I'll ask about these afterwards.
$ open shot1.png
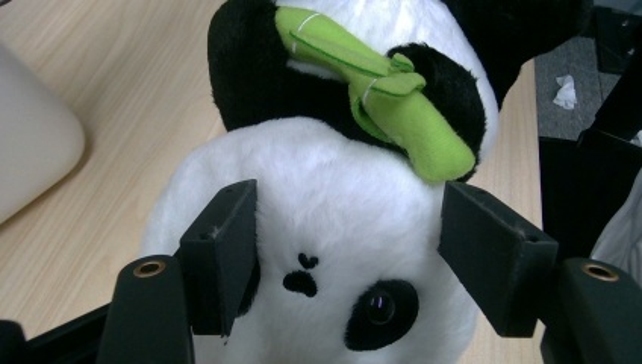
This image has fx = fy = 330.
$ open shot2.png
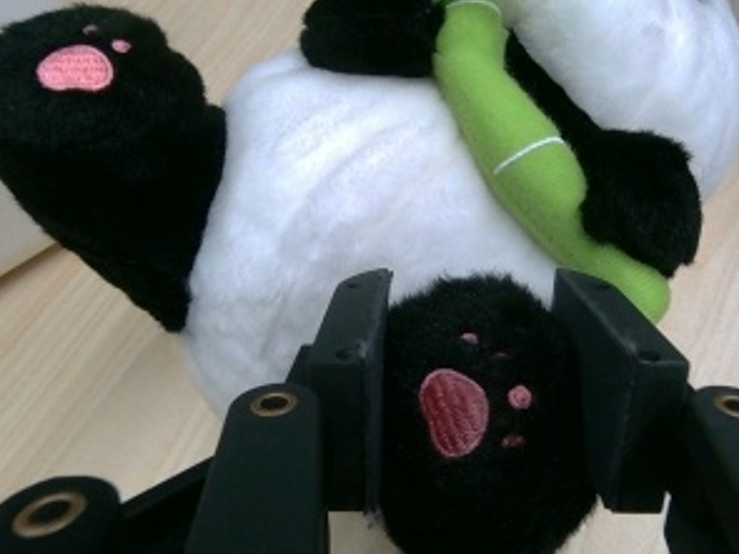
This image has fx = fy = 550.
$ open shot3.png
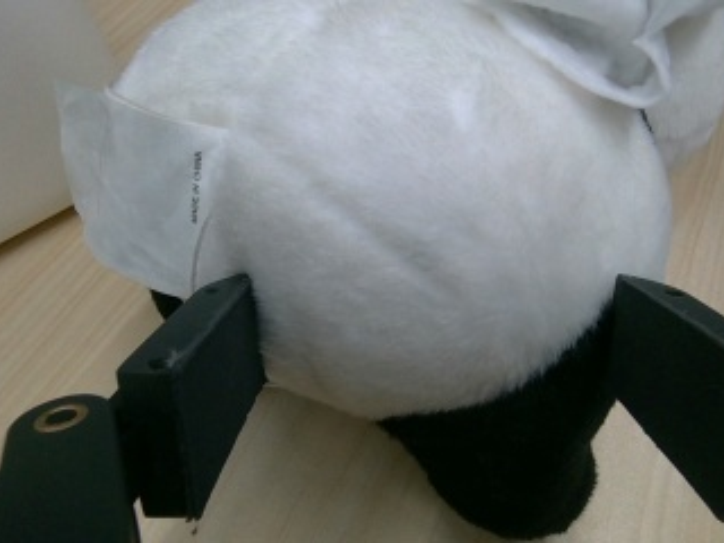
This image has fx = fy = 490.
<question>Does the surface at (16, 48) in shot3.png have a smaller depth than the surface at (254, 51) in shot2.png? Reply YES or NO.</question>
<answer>YES.</answer>
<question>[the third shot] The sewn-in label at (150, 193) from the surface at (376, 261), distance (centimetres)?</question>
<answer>5 centimetres.</answer>
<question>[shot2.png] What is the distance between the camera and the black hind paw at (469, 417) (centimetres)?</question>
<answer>8 centimetres.</answer>
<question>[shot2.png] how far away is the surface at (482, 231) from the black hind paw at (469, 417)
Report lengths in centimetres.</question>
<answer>6 centimetres.</answer>
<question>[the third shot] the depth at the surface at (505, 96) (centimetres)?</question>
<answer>8 centimetres.</answer>
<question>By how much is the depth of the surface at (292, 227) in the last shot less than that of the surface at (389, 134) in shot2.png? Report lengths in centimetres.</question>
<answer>5 centimetres.</answer>
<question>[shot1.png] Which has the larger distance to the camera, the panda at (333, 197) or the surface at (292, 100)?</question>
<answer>The surface at (292, 100).</answer>
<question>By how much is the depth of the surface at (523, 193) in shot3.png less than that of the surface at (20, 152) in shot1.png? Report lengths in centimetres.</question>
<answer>11 centimetres.</answer>
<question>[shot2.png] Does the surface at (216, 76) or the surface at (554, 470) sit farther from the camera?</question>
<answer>The surface at (216, 76).</answer>
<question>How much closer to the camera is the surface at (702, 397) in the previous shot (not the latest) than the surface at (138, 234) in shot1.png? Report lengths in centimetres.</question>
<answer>14 centimetres.</answer>
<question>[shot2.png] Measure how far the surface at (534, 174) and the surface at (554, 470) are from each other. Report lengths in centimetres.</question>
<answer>6 centimetres.</answer>
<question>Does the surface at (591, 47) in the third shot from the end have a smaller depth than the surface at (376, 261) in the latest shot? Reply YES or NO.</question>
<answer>NO.</answer>
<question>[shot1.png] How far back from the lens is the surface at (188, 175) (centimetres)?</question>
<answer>10 centimetres.</answer>
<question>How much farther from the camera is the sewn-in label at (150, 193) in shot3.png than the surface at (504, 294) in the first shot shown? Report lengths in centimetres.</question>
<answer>3 centimetres.</answer>
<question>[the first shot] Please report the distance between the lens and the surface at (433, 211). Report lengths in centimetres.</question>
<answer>9 centimetres.</answer>
